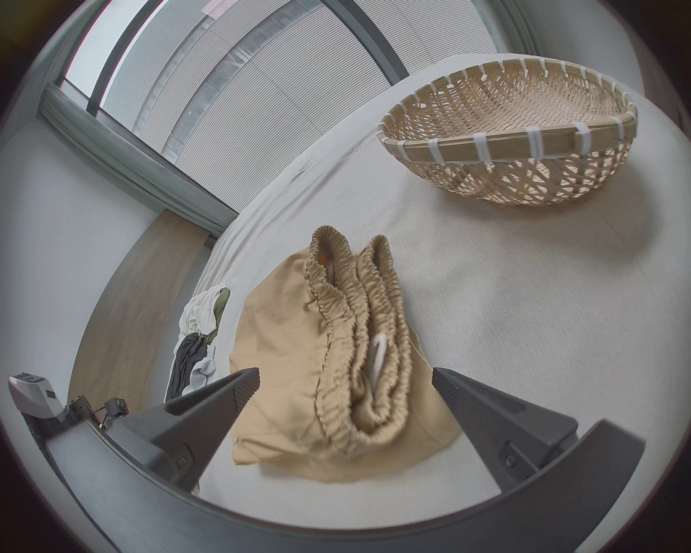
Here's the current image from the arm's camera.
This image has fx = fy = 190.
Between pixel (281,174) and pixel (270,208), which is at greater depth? Pixel (281,174)
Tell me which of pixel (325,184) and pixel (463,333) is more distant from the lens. Pixel (325,184)
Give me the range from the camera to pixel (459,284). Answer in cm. 12.5 cm
